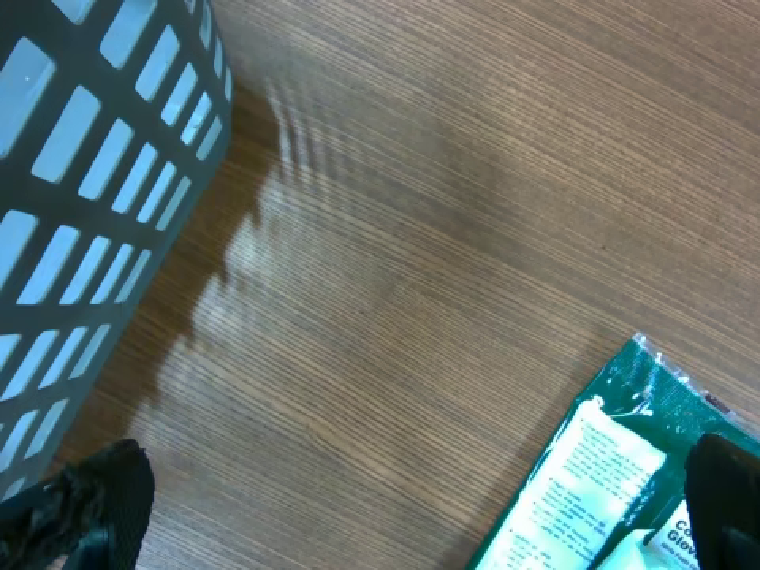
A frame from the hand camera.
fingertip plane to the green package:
0.117 metres.
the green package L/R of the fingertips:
Right.
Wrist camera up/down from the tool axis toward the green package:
Down.
